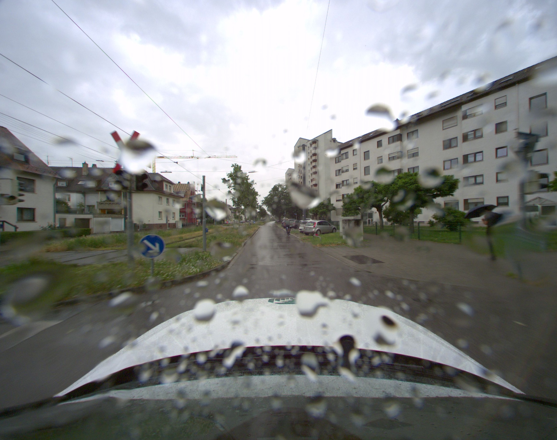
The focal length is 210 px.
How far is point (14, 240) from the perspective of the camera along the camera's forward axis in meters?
16.2

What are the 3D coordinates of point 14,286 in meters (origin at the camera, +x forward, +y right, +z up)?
(4.87, -6.25, -1.55)

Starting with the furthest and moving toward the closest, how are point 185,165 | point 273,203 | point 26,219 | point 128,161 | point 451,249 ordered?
point 273,203 > point 26,219 > point 451,249 > point 128,161 > point 185,165

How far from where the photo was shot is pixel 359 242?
41.0ft

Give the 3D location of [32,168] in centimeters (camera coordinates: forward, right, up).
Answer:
(2030, -2430, 481)

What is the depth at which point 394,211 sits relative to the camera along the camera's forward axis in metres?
21.3

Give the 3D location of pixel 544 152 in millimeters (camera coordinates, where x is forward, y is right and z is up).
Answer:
(24284, 30585, 7684)

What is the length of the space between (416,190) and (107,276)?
18.6 metres

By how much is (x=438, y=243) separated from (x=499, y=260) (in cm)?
356

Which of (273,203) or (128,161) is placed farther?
(273,203)

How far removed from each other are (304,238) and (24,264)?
14258mm

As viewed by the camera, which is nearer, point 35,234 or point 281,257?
point 281,257

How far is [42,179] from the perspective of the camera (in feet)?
69.6

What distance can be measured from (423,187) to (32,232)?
31.6 meters

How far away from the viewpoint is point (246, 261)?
7.79m

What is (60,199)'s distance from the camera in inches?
1088

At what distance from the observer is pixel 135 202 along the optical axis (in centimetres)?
3541

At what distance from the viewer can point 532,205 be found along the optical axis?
2142cm

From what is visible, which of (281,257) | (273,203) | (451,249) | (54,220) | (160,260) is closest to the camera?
(160,260)

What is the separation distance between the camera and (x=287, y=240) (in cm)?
2048

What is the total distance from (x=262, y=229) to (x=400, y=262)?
78.9 feet

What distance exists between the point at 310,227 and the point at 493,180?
22320 mm

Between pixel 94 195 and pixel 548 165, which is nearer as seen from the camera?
pixel 548 165
